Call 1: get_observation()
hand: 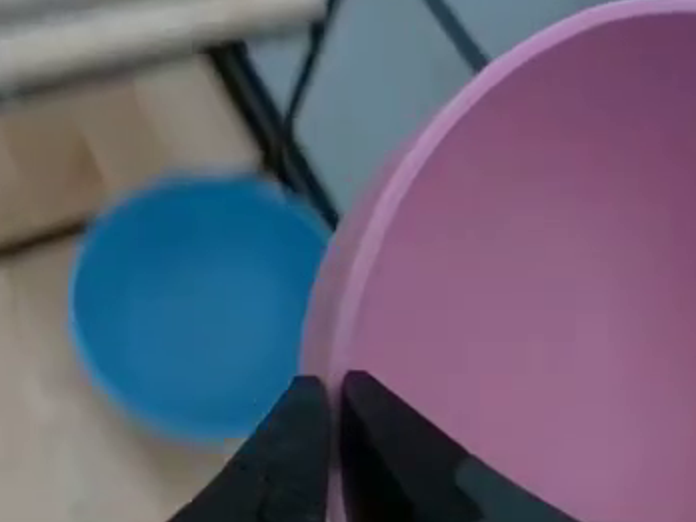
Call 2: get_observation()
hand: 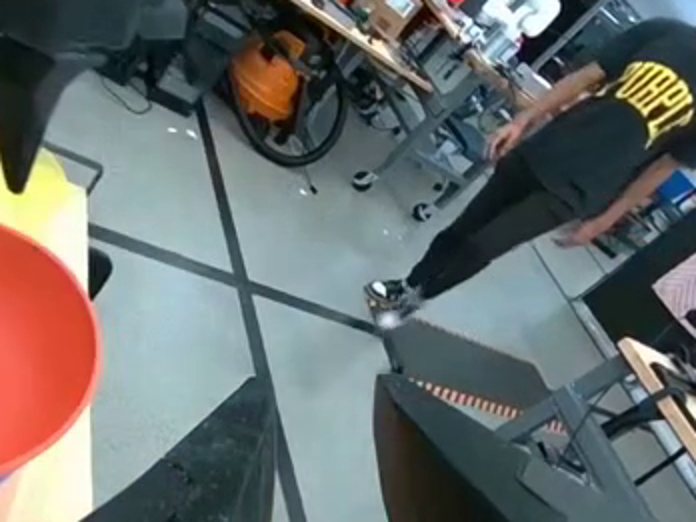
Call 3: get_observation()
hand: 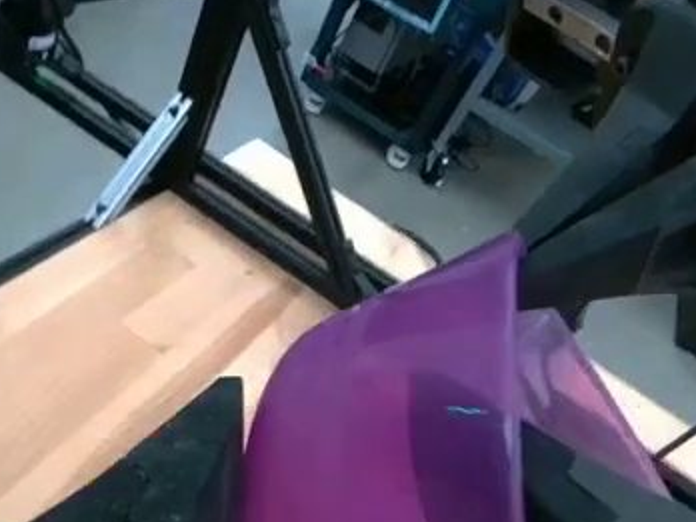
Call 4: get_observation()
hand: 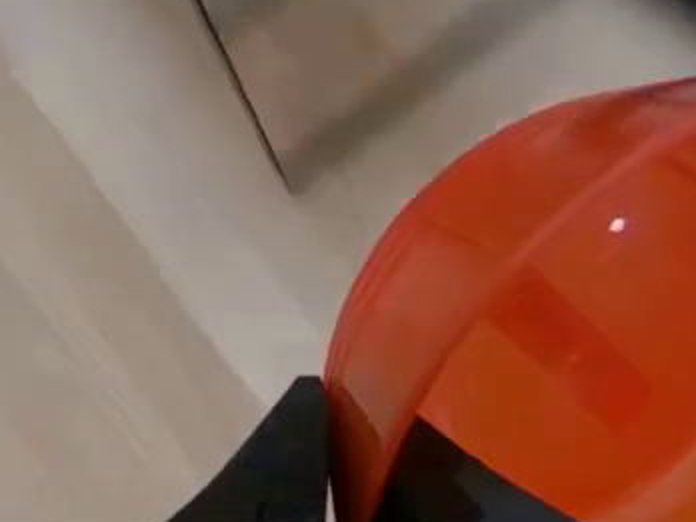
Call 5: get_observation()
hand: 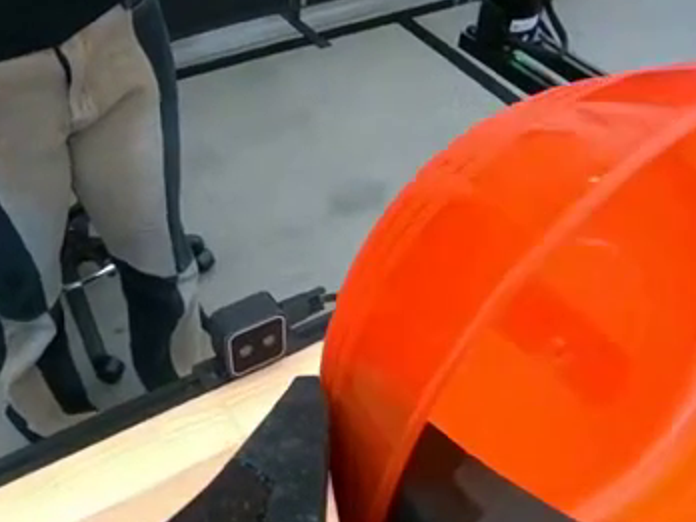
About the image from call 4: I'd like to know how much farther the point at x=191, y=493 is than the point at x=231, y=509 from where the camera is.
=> 24.1 centimeters
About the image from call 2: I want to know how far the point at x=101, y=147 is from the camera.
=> 244.1 centimeters
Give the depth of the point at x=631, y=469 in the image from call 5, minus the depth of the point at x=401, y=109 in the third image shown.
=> -266.5 centimeters
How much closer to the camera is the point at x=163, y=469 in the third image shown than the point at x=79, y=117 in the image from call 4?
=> 30.5 centimeters
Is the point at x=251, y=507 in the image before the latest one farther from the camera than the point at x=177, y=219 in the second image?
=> No
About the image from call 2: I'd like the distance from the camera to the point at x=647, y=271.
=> 480.1 centimeters
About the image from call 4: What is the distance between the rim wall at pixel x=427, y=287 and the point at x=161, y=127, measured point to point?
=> 30.6 centimeters
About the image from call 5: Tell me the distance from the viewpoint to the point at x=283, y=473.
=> 6.9 centimeters
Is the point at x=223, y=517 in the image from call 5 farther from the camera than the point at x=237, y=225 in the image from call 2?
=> No
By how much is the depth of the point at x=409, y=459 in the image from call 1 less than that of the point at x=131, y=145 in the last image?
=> 67.4 centimeters
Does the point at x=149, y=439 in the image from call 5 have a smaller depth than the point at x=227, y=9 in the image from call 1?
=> No
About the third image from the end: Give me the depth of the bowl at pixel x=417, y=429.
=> 8.1 centimeters
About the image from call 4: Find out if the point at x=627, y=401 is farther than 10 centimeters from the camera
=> Yes
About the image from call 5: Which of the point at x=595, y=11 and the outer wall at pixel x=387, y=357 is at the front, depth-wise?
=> The outer wall at pixel x=387, y=357
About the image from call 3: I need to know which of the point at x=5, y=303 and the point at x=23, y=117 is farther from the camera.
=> The point at x=23, y=117
